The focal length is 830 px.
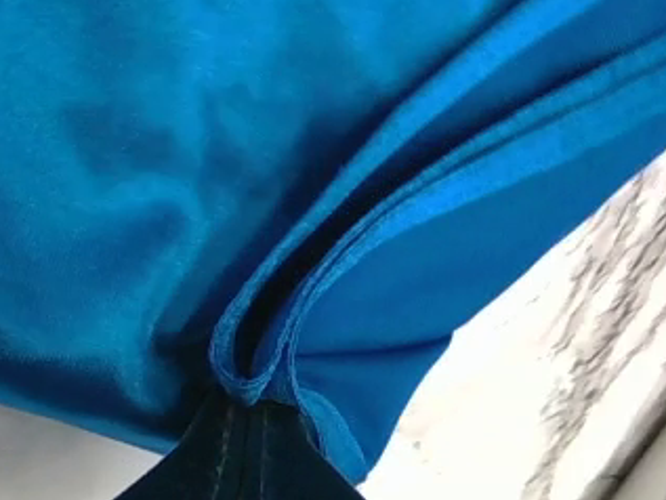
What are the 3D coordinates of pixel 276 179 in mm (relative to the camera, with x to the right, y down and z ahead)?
(-9, -11, 134)

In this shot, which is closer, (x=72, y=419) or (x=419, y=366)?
(x=72, y=419)

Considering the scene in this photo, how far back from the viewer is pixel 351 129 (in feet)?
0.451

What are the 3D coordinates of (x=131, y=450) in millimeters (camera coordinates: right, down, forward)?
(-37, 37, 148)

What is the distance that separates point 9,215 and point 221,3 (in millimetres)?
42

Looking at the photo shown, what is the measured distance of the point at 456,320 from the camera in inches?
6.93

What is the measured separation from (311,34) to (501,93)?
0.043 metres

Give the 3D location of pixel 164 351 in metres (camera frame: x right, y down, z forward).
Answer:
(-0.028, 0.017, 0.135)

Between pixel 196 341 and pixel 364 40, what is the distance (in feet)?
0.183

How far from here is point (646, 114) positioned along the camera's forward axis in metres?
0.171

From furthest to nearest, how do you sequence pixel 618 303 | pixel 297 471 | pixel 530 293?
pixel 618 303 > pixel 530 293 > pixel 297 471

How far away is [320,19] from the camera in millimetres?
125

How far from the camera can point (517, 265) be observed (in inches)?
7.01

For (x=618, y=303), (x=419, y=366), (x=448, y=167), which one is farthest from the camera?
(x=618, y=303)

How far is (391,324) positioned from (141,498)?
84 mm

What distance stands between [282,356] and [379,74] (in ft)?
0.162

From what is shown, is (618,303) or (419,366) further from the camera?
(618,303)

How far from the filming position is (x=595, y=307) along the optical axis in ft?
0.698

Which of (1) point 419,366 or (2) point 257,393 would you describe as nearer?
(2) point 257,393

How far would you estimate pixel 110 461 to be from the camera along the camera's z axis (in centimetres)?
14.6

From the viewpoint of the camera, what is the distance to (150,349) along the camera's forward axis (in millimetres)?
133

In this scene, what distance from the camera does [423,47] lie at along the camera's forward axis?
0.451 feet

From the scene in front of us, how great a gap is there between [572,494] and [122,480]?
0.158 meters
